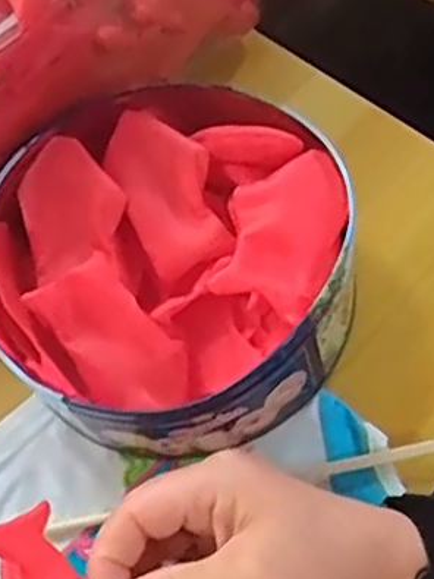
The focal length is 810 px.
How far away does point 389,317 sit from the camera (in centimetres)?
45.4

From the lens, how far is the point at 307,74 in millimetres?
530

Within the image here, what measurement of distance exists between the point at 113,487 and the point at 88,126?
224 mm

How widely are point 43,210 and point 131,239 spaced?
4.9 centimetres

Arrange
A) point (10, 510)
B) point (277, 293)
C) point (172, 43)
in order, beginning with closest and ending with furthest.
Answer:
point (277, 293) → point (10, 510) → point (172, 43)

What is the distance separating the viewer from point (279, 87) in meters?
0.54

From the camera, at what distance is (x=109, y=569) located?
0.34 metres

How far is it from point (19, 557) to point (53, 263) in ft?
0.53

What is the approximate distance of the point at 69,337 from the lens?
41.6 cm

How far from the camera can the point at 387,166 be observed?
1.609 feet

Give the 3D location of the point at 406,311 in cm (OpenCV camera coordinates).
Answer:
(10.8, 1.3, 45.5)

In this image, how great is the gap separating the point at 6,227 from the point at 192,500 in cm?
19.4

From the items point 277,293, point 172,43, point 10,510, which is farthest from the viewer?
point 172,43

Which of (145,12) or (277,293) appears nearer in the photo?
(277,293)

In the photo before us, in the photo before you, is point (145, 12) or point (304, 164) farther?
point (145, 12)

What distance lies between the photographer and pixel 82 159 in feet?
1.47

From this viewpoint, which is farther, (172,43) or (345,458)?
(172,43)

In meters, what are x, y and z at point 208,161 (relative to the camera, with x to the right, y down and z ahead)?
(-0.004, -0.069, 0.443)

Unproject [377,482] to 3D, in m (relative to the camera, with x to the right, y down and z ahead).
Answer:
(0.080, 0.097, 0.404)

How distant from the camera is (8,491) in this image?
43.7 centimetres

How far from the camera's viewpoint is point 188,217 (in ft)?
1.42

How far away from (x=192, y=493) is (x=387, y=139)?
10.42 inches
